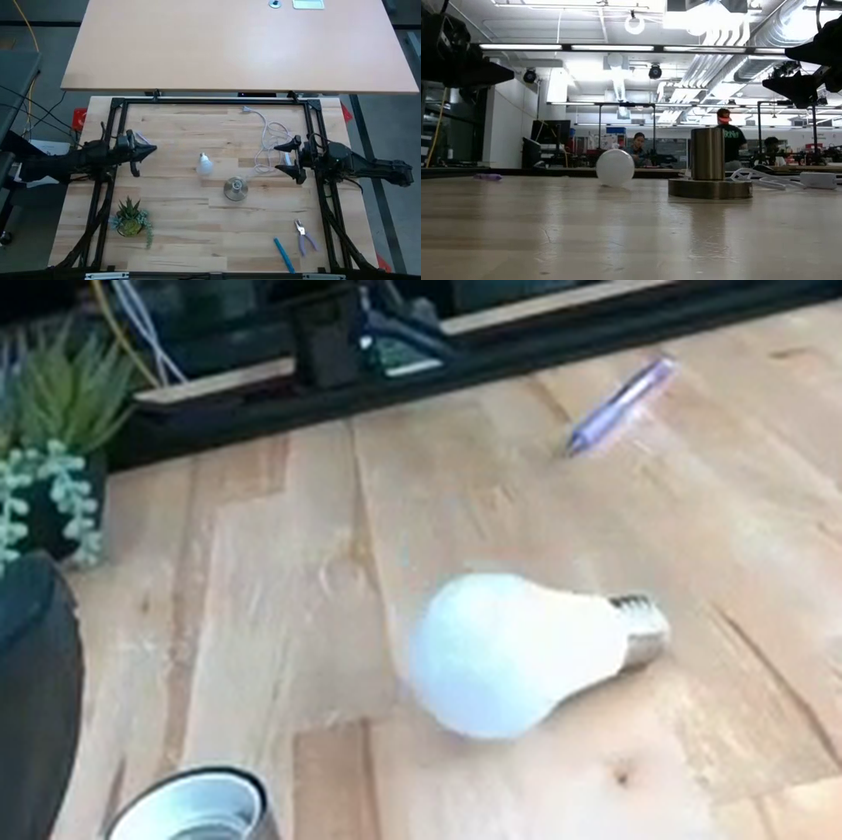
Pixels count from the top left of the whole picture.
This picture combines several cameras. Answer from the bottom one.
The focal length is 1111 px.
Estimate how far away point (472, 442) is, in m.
0.680
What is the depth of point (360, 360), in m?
0.782
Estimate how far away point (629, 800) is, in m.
0.355
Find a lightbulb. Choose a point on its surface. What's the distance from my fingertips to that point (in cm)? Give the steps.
Where the fingertips would meet: pixel (477, 613), depth ~ 10.9 cm
Lightbulb: pixel (516, 650), depth ~ 38.1 cm
Forward = object depth - fingertip depth = 38.1 - 10.9 = 27.2 cm
Right of the fingertips ~ 4.0 cm
Down from the fingertips ~ 5.9 cm
Distance = sqrt(forward**2 + right**2 + down**2) = sqrt(27.2**2 + 4.0**2 + 5.9**2) = 28.1 cm
